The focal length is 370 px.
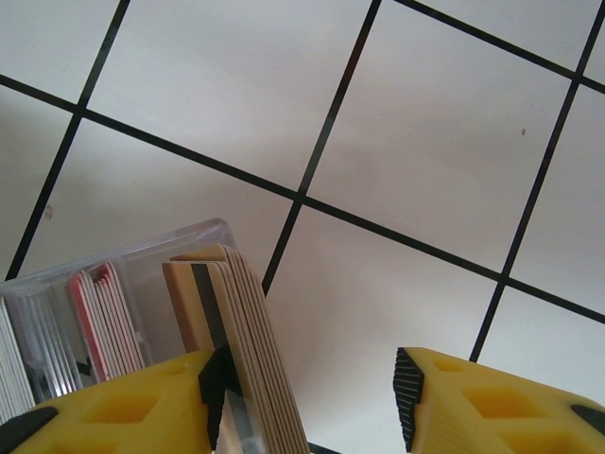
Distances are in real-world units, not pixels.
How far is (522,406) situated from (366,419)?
113mm

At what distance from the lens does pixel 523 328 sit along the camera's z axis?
0.17m

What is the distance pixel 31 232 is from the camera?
0.15 meters

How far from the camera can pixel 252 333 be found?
0.09 m

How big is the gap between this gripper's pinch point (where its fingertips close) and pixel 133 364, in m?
0.04

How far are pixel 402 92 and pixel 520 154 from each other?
6.2 cm

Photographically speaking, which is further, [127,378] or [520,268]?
[520,268]

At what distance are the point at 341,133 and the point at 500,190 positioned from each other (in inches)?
3.04

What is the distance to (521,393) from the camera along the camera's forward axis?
6.7 cm

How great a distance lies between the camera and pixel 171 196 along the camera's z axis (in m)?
0.16

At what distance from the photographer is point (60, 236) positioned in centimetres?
15.5

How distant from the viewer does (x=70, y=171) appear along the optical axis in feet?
0.51

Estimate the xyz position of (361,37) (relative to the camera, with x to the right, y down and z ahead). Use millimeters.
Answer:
(26, -86, 164)

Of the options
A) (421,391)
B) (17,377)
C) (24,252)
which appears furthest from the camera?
(24,252)

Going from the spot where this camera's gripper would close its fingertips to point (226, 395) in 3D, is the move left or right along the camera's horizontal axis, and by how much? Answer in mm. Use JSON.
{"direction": "left", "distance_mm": 21}

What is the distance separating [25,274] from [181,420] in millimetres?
130

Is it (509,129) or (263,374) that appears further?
(509,129)

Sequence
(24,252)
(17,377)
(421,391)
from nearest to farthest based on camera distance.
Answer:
(421,391) → (17,377) → (24,252)

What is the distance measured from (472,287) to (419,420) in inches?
4.22

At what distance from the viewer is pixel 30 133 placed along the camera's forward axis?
15.4 cm

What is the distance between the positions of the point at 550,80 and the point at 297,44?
0.12m

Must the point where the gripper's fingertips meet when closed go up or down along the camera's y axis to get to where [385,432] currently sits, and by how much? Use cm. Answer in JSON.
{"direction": "down", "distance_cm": 5.5}

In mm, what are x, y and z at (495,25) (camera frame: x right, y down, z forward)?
(88, -94, 169)

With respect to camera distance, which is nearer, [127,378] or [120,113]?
[127,378]

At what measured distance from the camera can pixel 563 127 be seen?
0.17 m

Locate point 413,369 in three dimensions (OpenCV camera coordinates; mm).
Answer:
(24, 29, 79)

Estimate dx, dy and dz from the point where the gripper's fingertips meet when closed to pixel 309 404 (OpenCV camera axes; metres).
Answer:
(0.001, 0.041, 0.070)
